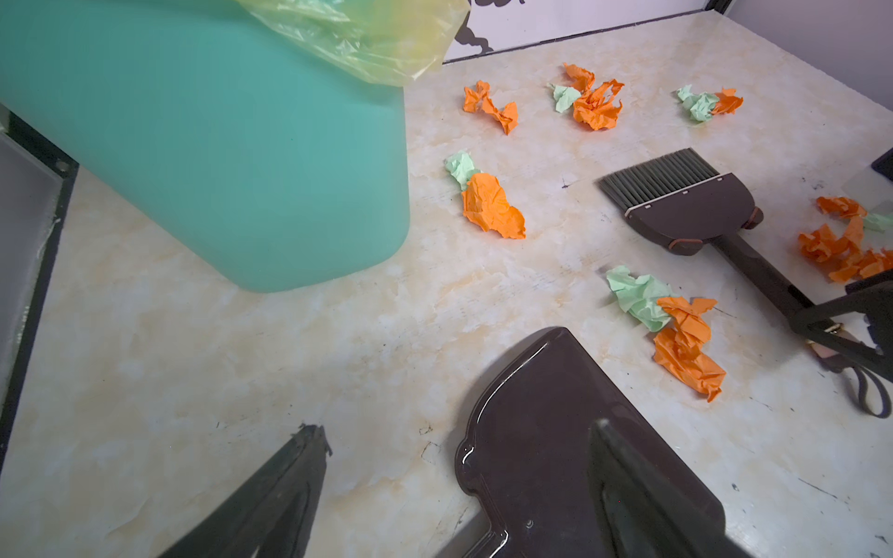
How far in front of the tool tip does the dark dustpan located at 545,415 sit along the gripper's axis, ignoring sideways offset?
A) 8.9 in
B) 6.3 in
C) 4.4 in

C)

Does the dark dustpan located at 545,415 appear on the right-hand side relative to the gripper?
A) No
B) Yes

B)

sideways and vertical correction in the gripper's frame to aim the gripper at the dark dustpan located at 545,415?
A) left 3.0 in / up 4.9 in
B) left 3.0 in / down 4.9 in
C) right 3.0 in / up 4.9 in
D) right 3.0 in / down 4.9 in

D)

